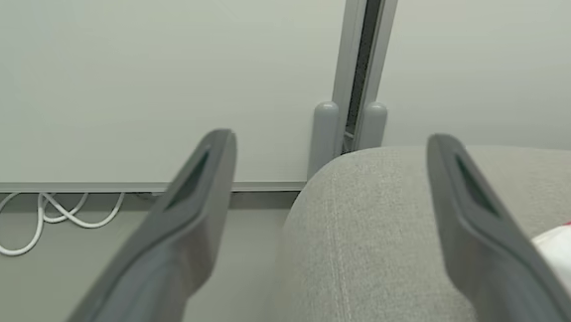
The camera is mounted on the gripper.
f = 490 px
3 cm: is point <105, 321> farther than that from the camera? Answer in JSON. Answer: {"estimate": true}
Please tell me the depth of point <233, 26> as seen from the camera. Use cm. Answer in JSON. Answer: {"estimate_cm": 68.6}
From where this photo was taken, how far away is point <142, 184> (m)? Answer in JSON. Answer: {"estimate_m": 0.840}
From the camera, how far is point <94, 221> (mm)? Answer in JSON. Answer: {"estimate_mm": 873}
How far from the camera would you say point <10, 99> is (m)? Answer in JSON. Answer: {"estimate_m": 0.729}
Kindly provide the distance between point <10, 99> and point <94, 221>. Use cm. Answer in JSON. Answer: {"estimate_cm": 24.9}
